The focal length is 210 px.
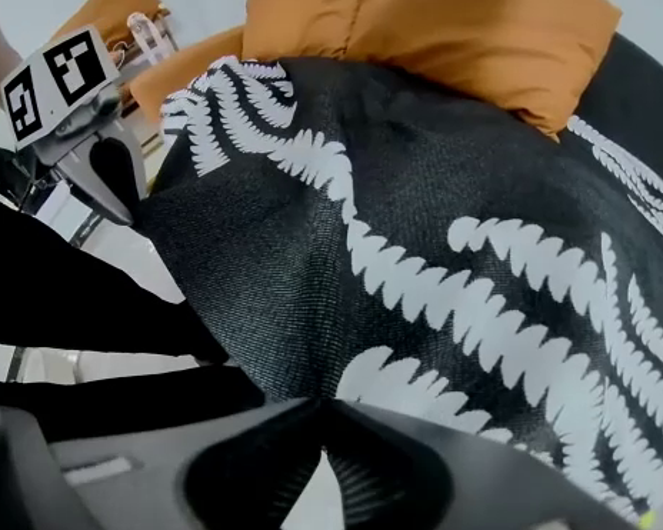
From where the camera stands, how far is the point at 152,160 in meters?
0.91

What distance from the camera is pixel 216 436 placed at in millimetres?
53

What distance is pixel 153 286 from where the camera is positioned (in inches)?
27.47

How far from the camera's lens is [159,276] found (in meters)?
0.72
